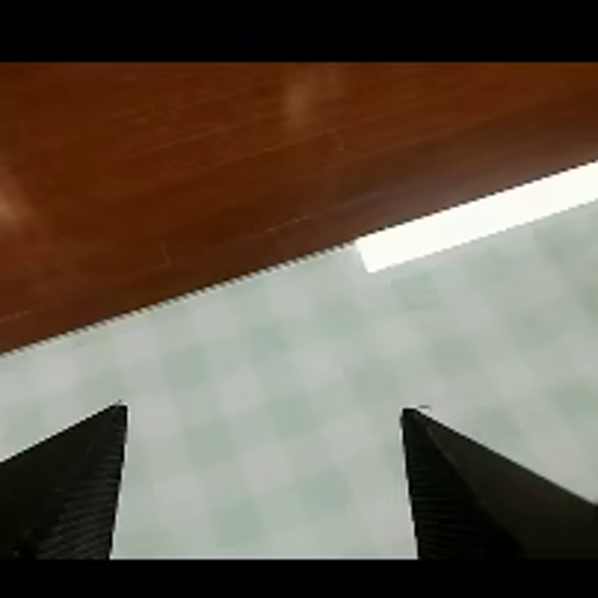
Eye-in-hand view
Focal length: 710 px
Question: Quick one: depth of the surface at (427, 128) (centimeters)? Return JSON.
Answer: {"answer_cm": 67.7}

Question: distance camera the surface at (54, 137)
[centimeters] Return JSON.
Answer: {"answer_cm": 57.6}

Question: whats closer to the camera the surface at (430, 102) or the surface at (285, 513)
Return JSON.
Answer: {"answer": "surface at (285, 513)"}

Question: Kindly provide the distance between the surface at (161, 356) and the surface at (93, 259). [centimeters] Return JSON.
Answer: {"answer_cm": 11.1}

